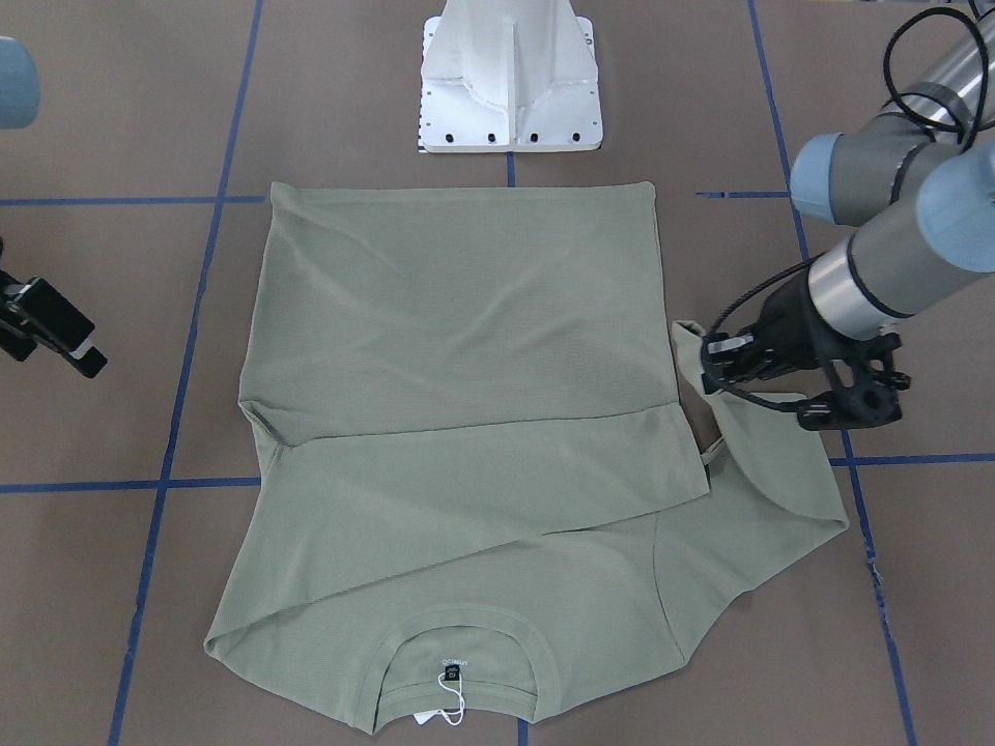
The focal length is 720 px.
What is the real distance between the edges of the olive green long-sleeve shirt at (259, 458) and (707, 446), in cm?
51.4
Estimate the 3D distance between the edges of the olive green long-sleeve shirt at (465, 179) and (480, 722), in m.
0.686
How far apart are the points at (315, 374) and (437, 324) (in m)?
0.160
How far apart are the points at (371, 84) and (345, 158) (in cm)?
14.3
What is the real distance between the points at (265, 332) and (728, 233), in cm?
62.5
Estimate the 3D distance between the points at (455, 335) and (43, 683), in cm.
56.1
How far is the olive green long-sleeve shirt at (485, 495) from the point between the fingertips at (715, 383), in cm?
29.0
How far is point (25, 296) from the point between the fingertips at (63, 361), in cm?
12.0
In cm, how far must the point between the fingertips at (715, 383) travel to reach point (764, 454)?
17.5
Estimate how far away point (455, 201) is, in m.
0.983
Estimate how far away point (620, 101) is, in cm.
107.9
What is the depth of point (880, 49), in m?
1.150
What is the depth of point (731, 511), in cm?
82.2
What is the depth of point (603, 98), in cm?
107.1
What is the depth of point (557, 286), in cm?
93.6
